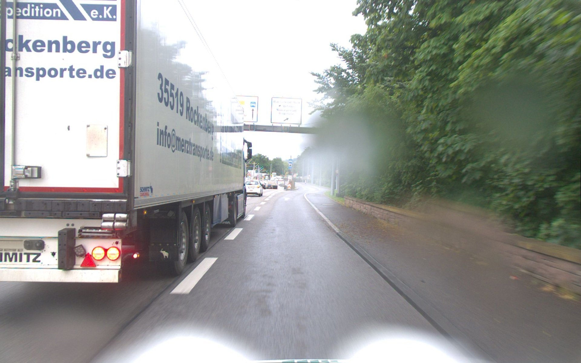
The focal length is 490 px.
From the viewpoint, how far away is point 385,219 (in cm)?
1747

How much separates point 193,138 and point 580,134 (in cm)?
609

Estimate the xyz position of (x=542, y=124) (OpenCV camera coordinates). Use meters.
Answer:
(4.13, -0.87, 8.17)

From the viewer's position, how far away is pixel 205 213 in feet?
32.8

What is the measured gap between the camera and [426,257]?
369 inches

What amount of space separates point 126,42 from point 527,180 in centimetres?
739

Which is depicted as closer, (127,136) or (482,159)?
(127,136)

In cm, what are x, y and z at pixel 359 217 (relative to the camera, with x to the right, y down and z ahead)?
(254, 147, 1944)

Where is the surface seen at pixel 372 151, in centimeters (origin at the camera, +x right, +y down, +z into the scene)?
(344, -114, 2188)

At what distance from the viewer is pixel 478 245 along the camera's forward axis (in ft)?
30.5

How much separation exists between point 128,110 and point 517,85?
659cm

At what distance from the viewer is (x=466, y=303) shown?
6024 millimetres

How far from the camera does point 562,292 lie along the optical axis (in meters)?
6.38

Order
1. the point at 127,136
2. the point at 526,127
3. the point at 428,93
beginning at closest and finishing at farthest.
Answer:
the point at 127,136 < the point at 526,127 < the point at 428,93

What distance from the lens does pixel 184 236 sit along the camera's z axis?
25.6 feet

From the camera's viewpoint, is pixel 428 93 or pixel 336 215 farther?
pixel 336 215

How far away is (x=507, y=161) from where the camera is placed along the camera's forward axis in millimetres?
9075

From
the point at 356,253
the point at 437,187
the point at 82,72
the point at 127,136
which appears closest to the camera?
the point at 82,72

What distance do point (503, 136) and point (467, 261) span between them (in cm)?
300

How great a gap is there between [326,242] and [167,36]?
294 inches

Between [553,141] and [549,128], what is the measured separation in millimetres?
521

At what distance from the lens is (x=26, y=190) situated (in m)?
4.13

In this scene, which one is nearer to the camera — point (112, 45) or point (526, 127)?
point (112, 45)
